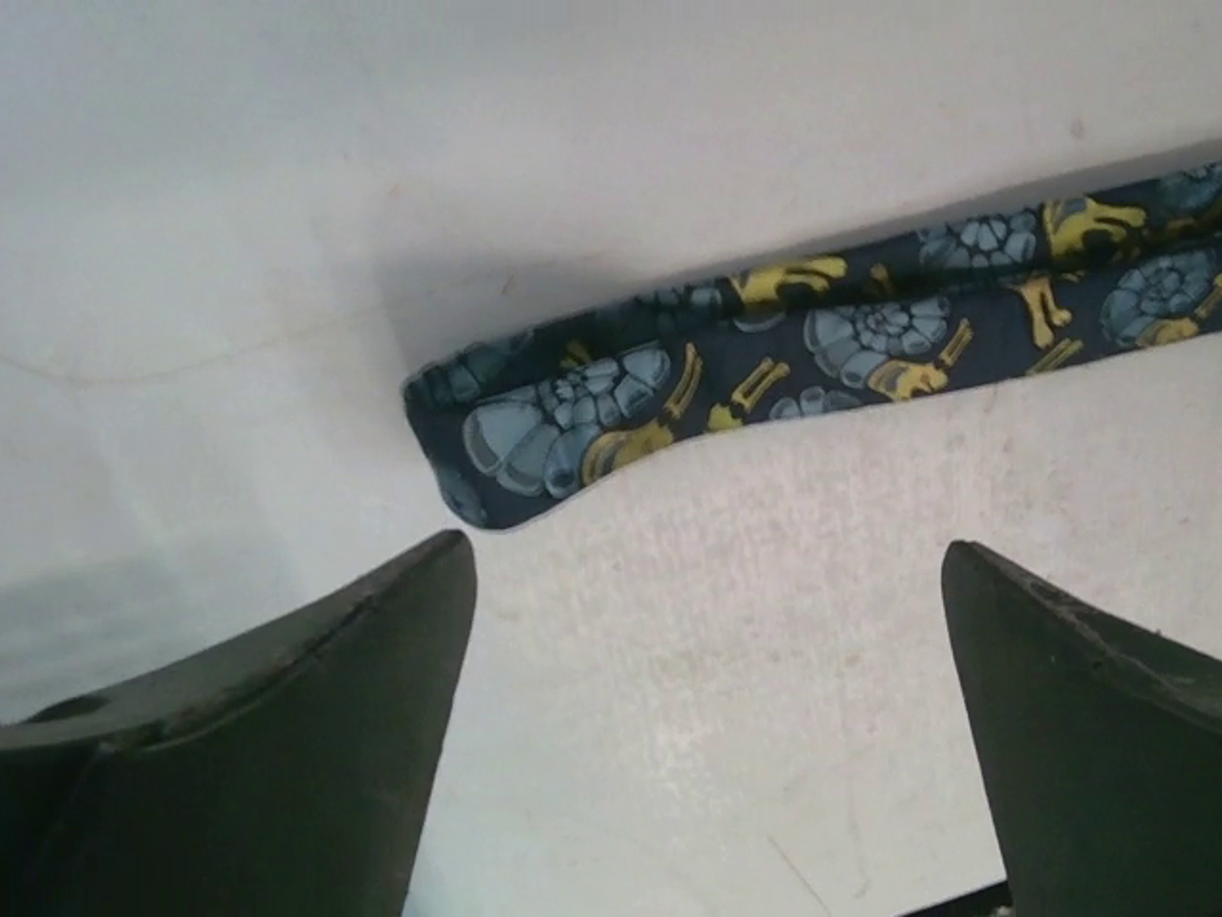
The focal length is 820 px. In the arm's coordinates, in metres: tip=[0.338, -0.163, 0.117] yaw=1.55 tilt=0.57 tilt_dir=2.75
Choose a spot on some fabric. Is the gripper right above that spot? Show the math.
Fabric: at (993, 297)
Spot straight below the gripper: (639, 425)
Offset right in the picture ≈ 0.111 m
Offset up in the picture ≈ 0.028 m
Picture right, in the arm's axes = (cos(yaw), sin(yaw)) = (cos(1.55), sin(1.55)) = (0.021, 1.000)
Picture up, in the arm's axes = (-sin(yaw), cos(yaw)) = (-1.000, 0.021)
Move = offset right · picture right + offset up · picture up = 0.111 · (0.021, 1.000) + 0.028 · (-1.000, 0.021) = (-0.026, 0.112) m
Goal = tip + move = (0.338, -0.163) + (-0.026, 0.112) = (0.312, -0.051) m
Distance to move = √((-0.026)² + 0.112²) = 0.115 m
Lined up (within 0.02 m)? 0.115 ≥ 0.02, so no
